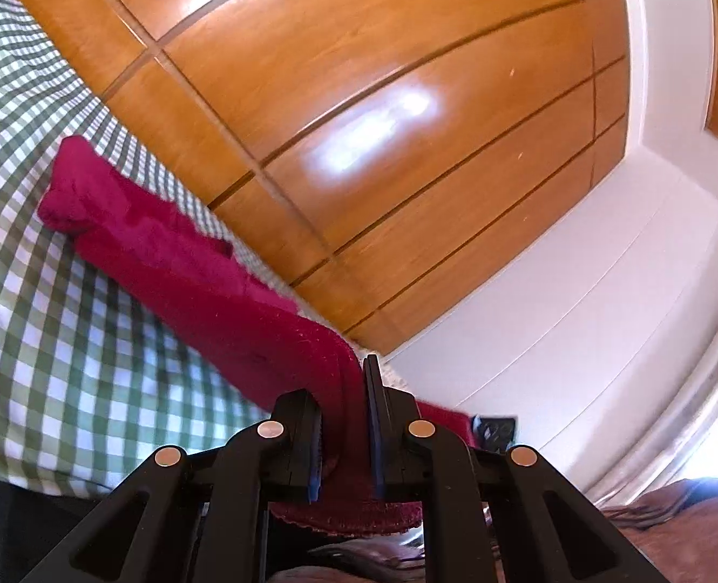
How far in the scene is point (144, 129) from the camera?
0.532 m

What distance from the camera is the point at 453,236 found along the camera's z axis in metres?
1.235

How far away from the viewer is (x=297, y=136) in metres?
0.721

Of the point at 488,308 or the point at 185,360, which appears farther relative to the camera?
the point at 488,308

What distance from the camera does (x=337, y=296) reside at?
1182mm

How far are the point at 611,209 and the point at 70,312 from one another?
6.938ft

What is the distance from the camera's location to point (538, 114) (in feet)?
3.237

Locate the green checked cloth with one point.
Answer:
[22, 345]

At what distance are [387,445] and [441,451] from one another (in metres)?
0.013

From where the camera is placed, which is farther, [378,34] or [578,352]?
[578,352]

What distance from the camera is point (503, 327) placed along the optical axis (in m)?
1.466

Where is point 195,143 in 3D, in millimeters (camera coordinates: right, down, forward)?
(-358, -326, 615)

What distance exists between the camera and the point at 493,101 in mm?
880

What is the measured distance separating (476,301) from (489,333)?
7.00 inches

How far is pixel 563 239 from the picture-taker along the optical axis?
1499 mm

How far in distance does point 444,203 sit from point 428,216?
72 mm

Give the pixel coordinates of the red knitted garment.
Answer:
[195,269]

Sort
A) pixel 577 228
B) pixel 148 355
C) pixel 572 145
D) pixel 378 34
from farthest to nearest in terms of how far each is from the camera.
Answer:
1. pixel 577 228
2. pixel 572 145
3. pixel 378 34
4. pixel 148 355

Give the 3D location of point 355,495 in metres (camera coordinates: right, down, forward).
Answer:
(-0.001, 0.068, 0.095)
